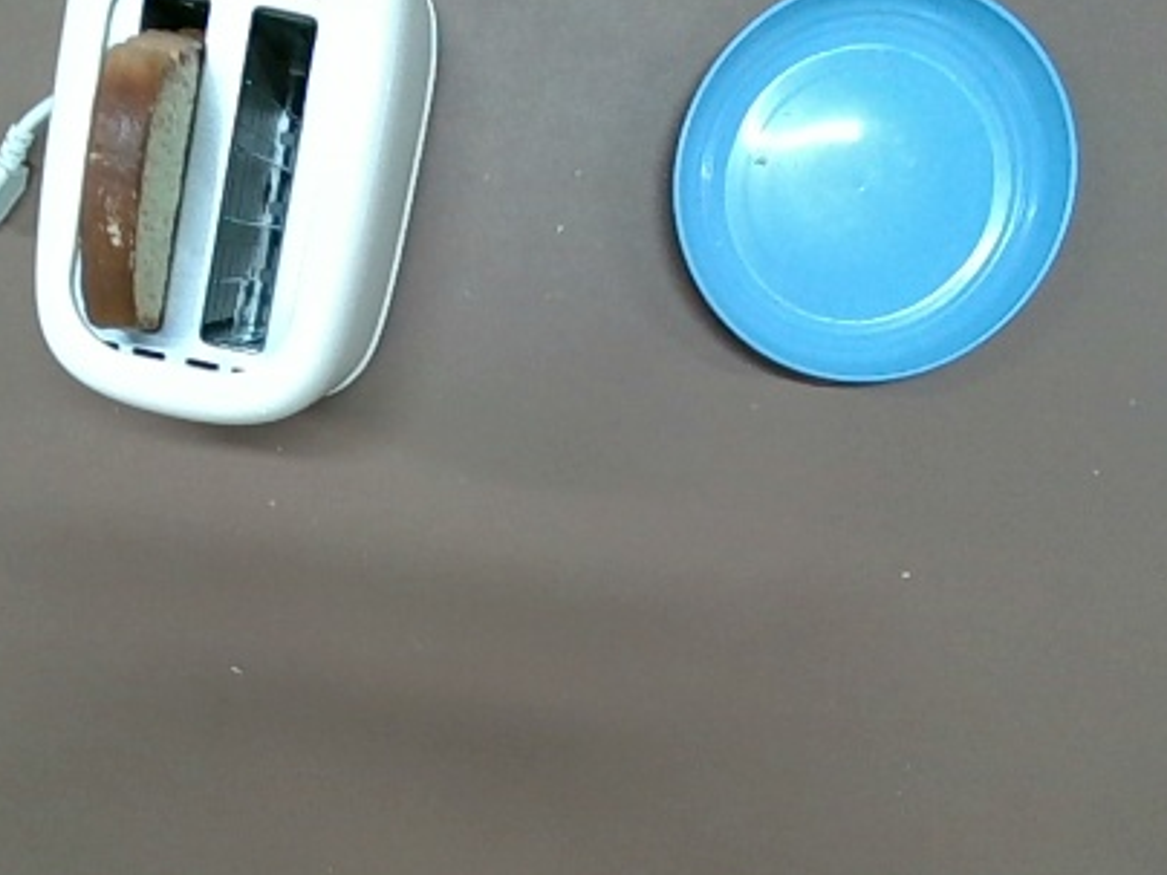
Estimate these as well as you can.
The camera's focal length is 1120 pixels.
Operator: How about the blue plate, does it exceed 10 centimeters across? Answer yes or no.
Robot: yes
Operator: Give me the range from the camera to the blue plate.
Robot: 56.7 centimeters
